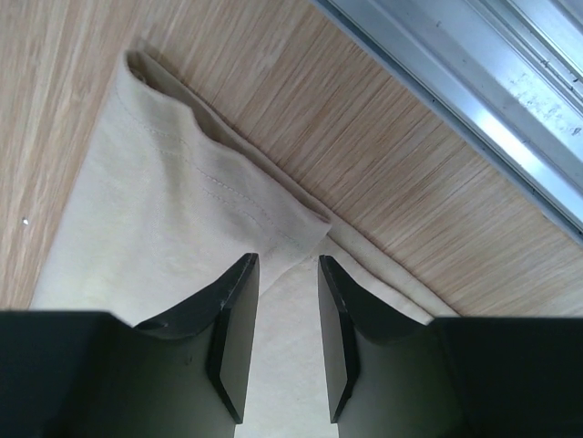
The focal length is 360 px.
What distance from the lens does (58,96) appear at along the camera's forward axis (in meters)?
0.153

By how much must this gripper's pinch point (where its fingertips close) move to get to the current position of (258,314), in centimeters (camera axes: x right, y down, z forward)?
(-1.6, 3.3, 4.2)

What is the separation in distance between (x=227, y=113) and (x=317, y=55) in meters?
0.041

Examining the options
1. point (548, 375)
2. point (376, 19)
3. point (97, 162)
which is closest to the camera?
point (548, 375)

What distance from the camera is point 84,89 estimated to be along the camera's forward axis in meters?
0.149

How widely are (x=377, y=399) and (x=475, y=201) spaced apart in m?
0.099

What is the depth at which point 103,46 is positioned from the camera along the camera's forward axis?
5.40 inches

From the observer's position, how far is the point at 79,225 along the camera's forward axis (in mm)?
191

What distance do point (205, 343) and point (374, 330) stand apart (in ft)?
0.109

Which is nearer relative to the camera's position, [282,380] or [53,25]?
[53,25]

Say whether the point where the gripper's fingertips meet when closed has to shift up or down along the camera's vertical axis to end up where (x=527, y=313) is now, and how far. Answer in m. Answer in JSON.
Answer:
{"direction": "down", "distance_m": 0.023}

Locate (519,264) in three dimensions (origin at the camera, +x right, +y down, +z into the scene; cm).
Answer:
(9.1, 1.8, 14.2)

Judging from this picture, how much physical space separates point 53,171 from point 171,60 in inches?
3.65

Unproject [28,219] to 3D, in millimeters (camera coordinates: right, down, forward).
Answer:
(-150, 0, 200)

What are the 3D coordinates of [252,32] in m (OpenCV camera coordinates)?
(-0.014, -0.064, 0.122)

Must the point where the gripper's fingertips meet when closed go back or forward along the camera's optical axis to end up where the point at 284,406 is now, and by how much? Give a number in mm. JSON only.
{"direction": "forward", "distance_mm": 83}

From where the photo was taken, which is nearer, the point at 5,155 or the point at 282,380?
the point at 5,155

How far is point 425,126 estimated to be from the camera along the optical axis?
124 mm

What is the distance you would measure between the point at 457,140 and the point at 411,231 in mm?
40

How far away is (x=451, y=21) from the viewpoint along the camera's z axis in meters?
0.141

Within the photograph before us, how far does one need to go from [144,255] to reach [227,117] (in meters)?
0.094

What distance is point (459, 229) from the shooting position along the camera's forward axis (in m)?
0.140

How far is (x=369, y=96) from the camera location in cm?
12.3

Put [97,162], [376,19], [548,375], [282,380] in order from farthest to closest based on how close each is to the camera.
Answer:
[282,380]
[97,162]
[376,19]
[548,375]

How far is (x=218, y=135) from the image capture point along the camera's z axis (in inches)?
5.68

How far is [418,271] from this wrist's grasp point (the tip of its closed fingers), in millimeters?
58

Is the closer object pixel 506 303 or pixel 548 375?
pixel 548 375
